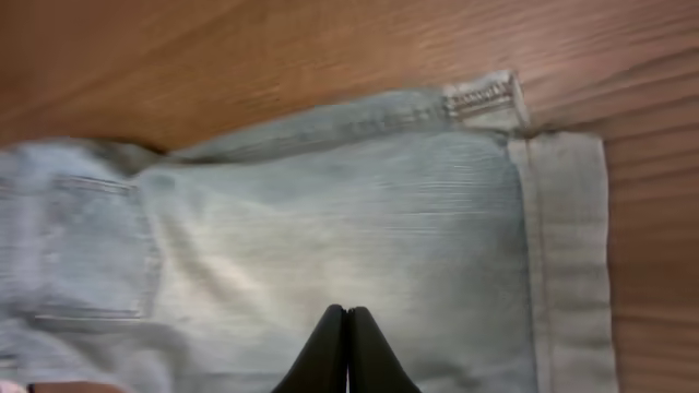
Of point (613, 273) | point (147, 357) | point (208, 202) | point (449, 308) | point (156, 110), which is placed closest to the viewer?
point (613, 273)

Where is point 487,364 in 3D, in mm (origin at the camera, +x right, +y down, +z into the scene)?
(85, 102, 212)

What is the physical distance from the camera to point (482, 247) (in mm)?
203

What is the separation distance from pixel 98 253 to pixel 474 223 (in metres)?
0.35

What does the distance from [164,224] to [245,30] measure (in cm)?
17.6

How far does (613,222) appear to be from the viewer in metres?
0.17

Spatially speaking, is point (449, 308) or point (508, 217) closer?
point (508, 217)

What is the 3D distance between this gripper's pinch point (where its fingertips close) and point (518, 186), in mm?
139

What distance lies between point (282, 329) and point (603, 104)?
0.834ft

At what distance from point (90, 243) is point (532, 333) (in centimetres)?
38.9

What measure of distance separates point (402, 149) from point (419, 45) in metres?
0.06

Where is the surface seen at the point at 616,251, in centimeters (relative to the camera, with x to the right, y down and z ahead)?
(13.5, 2.8, 17.5)

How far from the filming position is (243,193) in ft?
0.89

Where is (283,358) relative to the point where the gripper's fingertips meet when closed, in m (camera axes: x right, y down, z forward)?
(-0.050, 0.096, 0.187)

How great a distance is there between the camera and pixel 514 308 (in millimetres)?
200

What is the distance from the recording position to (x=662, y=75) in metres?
0.16

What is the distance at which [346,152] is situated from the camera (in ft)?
0.76

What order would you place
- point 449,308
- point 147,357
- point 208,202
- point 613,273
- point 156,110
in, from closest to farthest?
point 613,273
point 449,308
point 208,202
point 156,110
point 147,357

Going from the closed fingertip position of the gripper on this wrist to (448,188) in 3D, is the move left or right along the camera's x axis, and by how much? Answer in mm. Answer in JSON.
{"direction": "right", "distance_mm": 60}

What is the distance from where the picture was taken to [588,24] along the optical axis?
0.549 feet

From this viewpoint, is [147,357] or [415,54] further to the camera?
[147,357]

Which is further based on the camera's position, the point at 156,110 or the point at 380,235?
the point at 156,110

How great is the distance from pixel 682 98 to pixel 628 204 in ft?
0.17

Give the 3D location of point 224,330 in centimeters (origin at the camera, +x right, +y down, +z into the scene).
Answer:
(-10.4, 11.6, 30.2)

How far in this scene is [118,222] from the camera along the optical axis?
0.33m

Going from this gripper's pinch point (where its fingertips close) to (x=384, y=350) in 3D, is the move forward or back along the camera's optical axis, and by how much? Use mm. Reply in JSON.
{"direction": "back", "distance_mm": 28}

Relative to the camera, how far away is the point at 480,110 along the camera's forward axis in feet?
0.64
